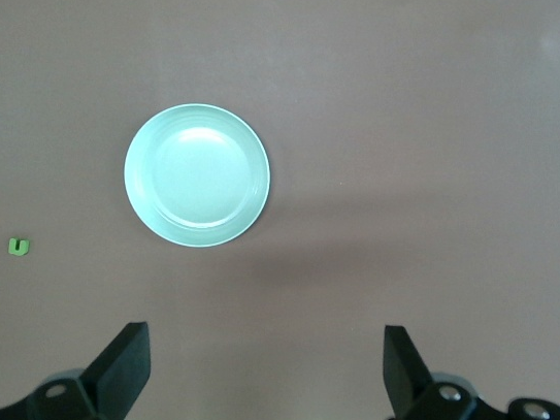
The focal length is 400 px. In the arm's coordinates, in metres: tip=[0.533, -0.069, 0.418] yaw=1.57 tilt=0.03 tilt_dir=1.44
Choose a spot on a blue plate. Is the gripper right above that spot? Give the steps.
Blue plate: pixel (196, 165)
Going straight down, the gripper lands at: (278, 195)
Error right in the picture ≈ -0.114 m
Error up in the picture ≈ 0.045 m
Picture right, in the arm's axes = (cos(yaw), sin(yaw)) = (cos(1.57), sin(1.57)) = (0.001, 1.000)
Picture up, in the arm's axes = (-sin(yaw), cos(yaw)) = (-1.000, 0.001)
Move = error right · picture right + error up · picture up = -0.114 · (0.001, 1.000) + 0.045 · (-1.000, 0.001) = (-0.045, -0.114) m
Goal = tip + move = (0.533, -0.069) + (-0.045, -0.114) = (0.488, -0.183) m
Length of the move = √((-0.045)² + (-0.114)²) = 0.123 m
Lined up (within 0.02 m)? 0.123 ≥ 0.02, so no
